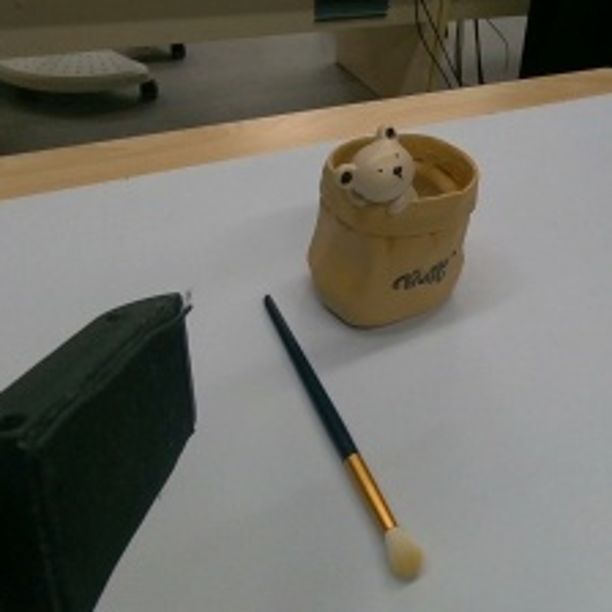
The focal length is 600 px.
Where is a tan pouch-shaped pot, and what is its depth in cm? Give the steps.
Location: (386, 258)
Edges: (317, 218), (463, 243)
Span in the image = √((463 − 317)² + (243 − 218)²) = 148 px
Actual span ≈ 7.4 cm
Distance = focal length × actual span / span in the image = 600 × 7.4 / 148 = 30.0 cm
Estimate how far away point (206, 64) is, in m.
2.087
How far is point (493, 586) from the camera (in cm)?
21.7
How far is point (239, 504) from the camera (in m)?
0.232
